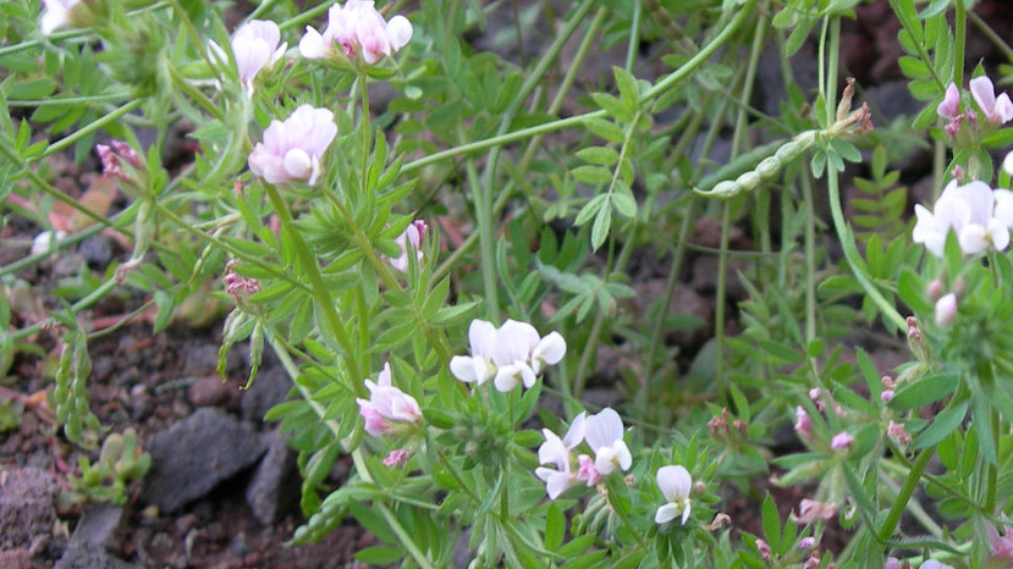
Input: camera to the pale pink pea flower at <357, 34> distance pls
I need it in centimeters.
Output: 44.8
